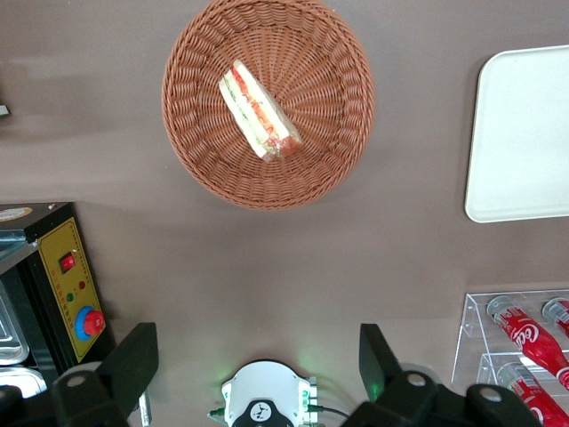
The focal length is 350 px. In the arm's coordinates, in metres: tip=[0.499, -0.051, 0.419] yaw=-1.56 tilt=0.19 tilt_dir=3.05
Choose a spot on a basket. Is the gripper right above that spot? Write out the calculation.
Basket: pixel (196, 156)
Spot straight below the gripper: (282, 161)
Gap right in the picture ≈ -0.127 m
Gap up in the picture ≈ 0.015 m
Picture right, in the arm's axes = (cos(yaw), sin(yaw)) = (cos(-1.56), sin(-1.56)) = (0.011, -1.000)
Picture up, in the arm's axes = (-sin(yaw), cos(yaw)) = (1.000, 0.011)
Move = gap right × picture right + gap up × picture up = -0.127 × (0.011, -1.000) + 0.015 × (1.000, 0.011) = (0.014, 0.127) m
Goal = tip + move = (0.499, -0.051) + (0.014, 0.127) = (0.513, 0.076) m
Distance to move = √(0.014² + 0.127²) = 0.128 m
Lined up (within 0.02 m)? 0.128 ≥ 0.02, so no
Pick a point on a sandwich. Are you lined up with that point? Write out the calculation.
Sandwich: pixel (259, 110)
Spot straight below the gripper: (282, 161)
Gap right in the picture ≈ -0.026 m
Gap up in the picture ≈ 0.082 m
Picture right, in the arm's axes = (cos(yaw), sin(yaw)) = (cos(-1.56), sin(-1.56)) = (0.011, -1.000)
Picture up, in the arm's axes = (-sin(yaw), cos(yaw)) = (1.000, 0.011)
Move = gap right × picture right + gap up × picture up = -0.026 × (0.011, -1.000) + 0.082 × (1.000, 0.011) = (0.082, 0.027) m
Goal = tip + move = (0.499, -0.051) + (0.082, 0.027) = (0.581, -0.024) m
Distance to move = √(0.082² + 0.027²) = 0.086 m
Lined up (within 0.02 m)? 0.086 ≥ 0.02, so no
